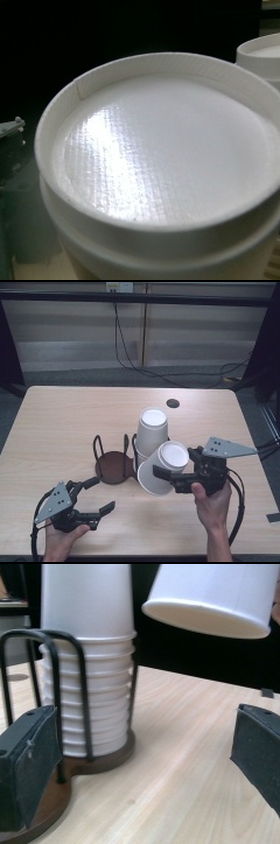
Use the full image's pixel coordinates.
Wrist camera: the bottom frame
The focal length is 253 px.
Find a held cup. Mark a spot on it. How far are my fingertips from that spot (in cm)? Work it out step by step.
Where the fingertips would meet: pixel (144, 718), depth ≈ 11.2 cm
Held cup: pixel (217, 592), depth ≈ 14.6 cm
Forward = object depth - fingertip depth = 14.6 - 11.2 = 3.4 cm
Right of the fingertips ≈ 4.6 cm
Down from the fingertips ≈ -7.1 cm
Straight-line distance = sqrt(forward^2 + right^2 + down^2) = sqrt(3.4^2 + 4.6^2 + (-7.1)^2) = 9.1 cm
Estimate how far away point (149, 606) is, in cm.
16.9
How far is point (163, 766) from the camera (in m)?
0.253
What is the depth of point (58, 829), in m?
0.181
